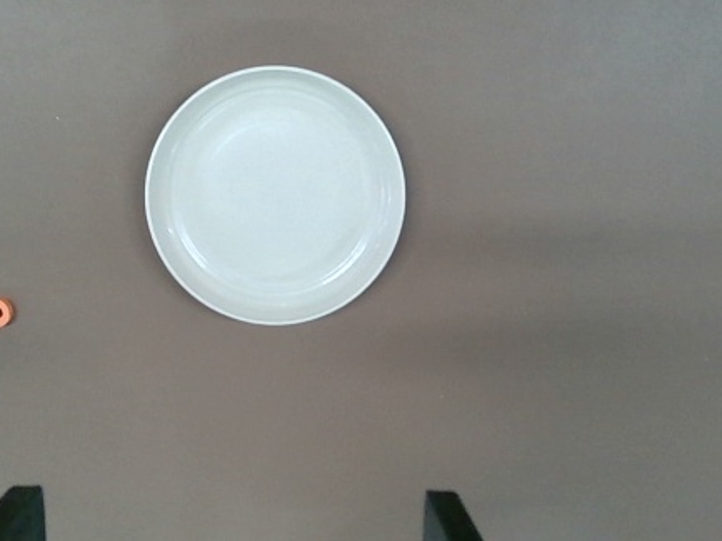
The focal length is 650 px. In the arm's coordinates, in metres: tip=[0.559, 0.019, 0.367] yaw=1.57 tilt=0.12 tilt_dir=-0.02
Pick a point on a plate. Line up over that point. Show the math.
Plate: pixel (275, 176)
Going straight down, the gripper lands at: (265, 238)
Error right in the image: about 0.010 m
Error up in the image: about 0.050 m
Image right, in the arm's axes = (cos(yaw), sin(yaw)) = (cos(1.57), sin(1.57)) = (0.001, 1.000)
Image up, in the arm's axes = (-sin(yaw), cos(yaw)) = (-1.000, 0.001)
Move = error right * image right + error up * image up = 0.010 * (0.001, 1.000) + 0.050 * (-1.000, 0.001) = (-0.050, 0.010) m
Goal = tip + move = (0.559, 0.019) + (-0.050, 0.010) = (0.509, 0.029) m
Distance to move = sqrt((-0.050)^2 + 0.010^2) = 0.051 m
Lined up before the move (within 0.02 m)? 0.051 >= 0.02, so no
